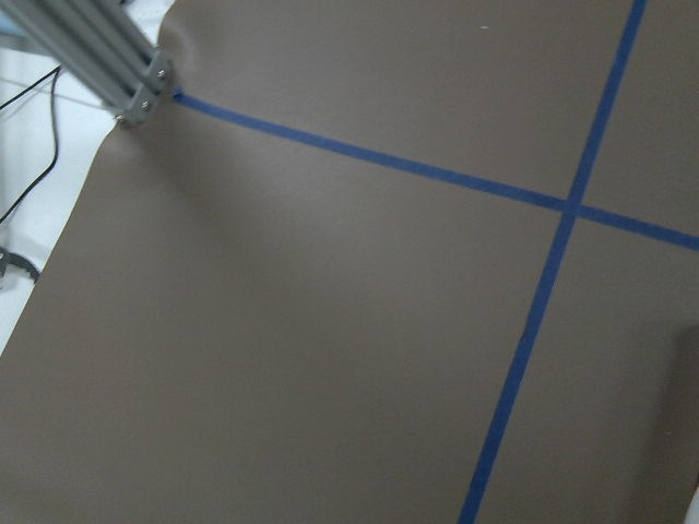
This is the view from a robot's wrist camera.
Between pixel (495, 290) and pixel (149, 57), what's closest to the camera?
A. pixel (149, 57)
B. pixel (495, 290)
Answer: B
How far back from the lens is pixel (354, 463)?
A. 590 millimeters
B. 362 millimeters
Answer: B
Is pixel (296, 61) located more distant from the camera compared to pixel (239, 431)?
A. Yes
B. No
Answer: A
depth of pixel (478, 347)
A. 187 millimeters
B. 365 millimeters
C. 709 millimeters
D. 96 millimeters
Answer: B
